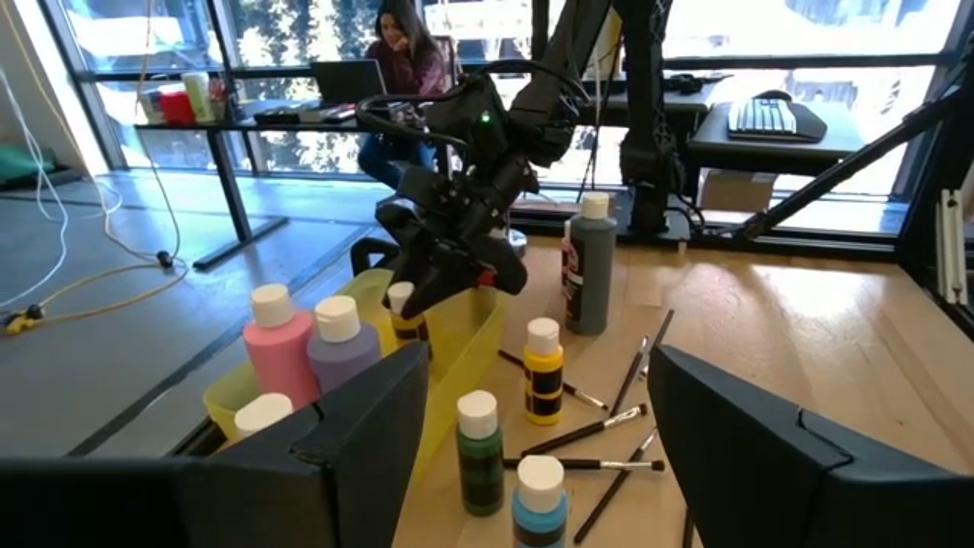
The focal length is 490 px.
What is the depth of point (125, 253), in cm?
287.4
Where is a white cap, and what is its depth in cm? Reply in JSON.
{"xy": [539, 466], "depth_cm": 29.0}
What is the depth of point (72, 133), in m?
3.903
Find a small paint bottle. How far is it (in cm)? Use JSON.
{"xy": [478, 431], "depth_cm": 33.5}
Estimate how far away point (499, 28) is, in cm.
314.0
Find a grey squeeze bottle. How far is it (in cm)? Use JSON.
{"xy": [343, 344], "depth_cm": 33.6}
